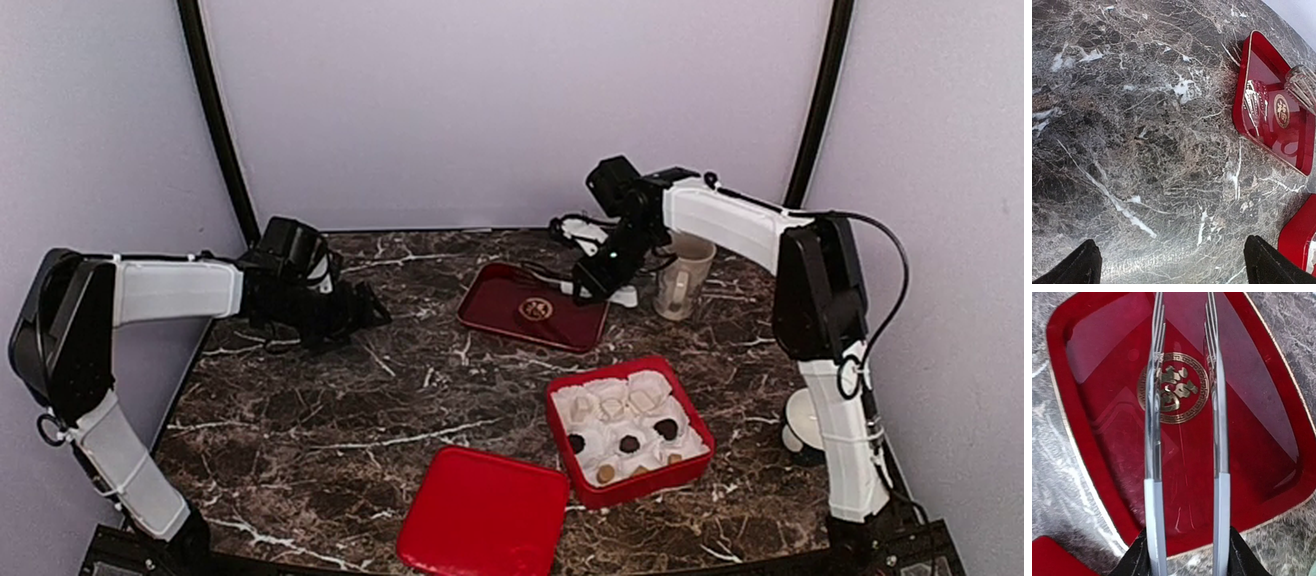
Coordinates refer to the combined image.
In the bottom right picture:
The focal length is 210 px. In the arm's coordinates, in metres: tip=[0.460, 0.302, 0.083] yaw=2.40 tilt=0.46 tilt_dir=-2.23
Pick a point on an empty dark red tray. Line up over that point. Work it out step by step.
Empty dark red tray: pixel (1255, 404)
Going straight down, the gripper lands at: (1192, 497)
Offset right in the picture ~ 0.048 m
Offset up in the picture ~ 0.071 m
Picture right, in the arm's axes = (cos(yaw), sin(yaw)) = (cos(2.40), sin(2.40)) = (-0.737, 0.675)
Picture up, in the arm's axes = (-sin(yaw), cos(yaw)) = (-0.675, -0.737)
Move = offset right * picture right + offset up * picture up = 0.048 * (-0.737, 0.675) + 0.071 * (-0.675, -0.737) = (-0.083, -0.020) m
Goal = tip + move = (0.460, 0.302) + (-0.083, -0.020) = (0.377, 0.282) m
Length of the move = sqrt((-0.083)**2 + (-0.020)**2) = 0.085 m
Lined up before the move (within 0.02 m)? 0.085 >= 0.02, so no
